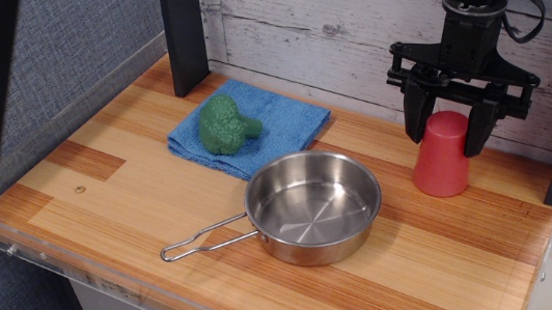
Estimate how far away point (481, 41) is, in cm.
39.9
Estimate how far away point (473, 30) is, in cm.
39.7
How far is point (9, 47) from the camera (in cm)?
14.3
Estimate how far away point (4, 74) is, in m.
0.145
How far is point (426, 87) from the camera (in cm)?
44.1
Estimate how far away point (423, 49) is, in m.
0.439
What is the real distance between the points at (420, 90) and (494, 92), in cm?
4.9
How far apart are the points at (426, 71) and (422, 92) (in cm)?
1.7
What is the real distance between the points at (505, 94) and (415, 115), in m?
0.064
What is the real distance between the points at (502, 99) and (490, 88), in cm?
1.9
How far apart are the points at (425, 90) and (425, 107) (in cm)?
2.0
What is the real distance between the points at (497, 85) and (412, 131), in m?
0.069
